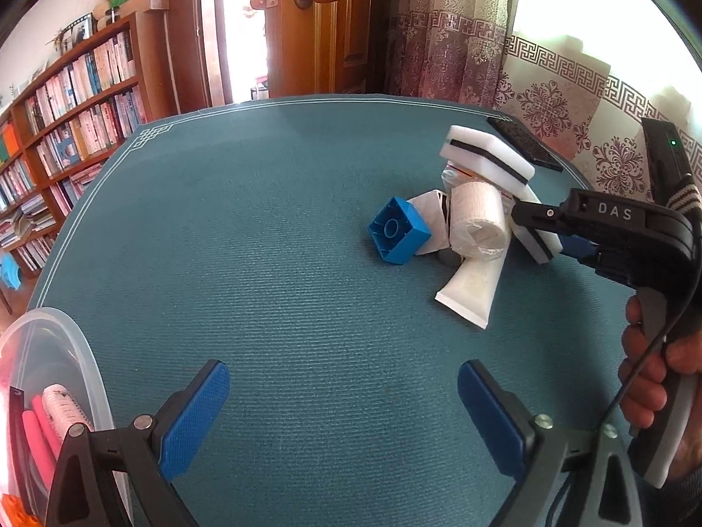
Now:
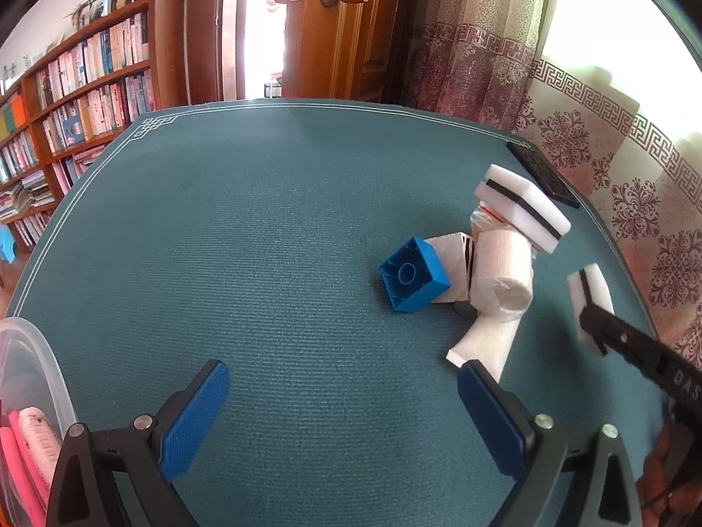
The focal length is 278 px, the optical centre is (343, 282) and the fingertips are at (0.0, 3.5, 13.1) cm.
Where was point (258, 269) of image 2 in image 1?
[261, 240]
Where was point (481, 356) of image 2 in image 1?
[469, 295]
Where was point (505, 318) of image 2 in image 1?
[486, 260]
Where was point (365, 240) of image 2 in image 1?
[354, 209]
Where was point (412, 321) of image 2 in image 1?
[402, 272]
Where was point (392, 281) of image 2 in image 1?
[379, 238]
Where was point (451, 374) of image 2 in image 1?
[442, 314]
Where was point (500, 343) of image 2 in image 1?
[484, 283]
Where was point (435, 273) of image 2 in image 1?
[415, 223]
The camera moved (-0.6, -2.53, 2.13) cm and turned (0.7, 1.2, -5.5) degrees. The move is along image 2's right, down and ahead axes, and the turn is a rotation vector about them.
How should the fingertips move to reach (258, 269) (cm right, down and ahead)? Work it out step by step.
In image 1: (261, 240)
Lens distortion: small
With the camera's turn undone = (261, 240) rotated by (-0.7, -1.2, 5.5) degrees = (259, 235)
Parallax in y = 235 − 269 = -34 px
Pixels from centre = 235 − 282 = -47 px
Depth = (focal length × move down − pixels from centre × move ahead) / parallax = (278 × (-2.53) − (-47) × 2.13) / (-34) = (-703.34 − (-100.11)) / (-34) = -603.23 / (-34) = 17.7 cm
Right of the camera ≈ -5.6 cm
Down from the camera ≈ -0.9 cm
From the fingertips = (right, down, depth) − fingertips = (-5.6, -0.9, 17.7) − (0.0, 3.5, 13.1) = (-5.6, -4.4, 4.6) cm
Between the fingers? no
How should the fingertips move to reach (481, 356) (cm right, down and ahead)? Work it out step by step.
In image 1: (469, 295)
Lens distortion: too large to triangulate
Depth ≈ 14.2 cm
Right of the camera ≈ 8.0 cm
Down from the camera ≈ 4.3 cm
From the fingertips = (right, down, depth) − fingertips = (8.0, 4.3, 14.2) − (0.0, 3.5, 13.1) = (8.0, 0.8, 1.1) cm
Between the fingers? no
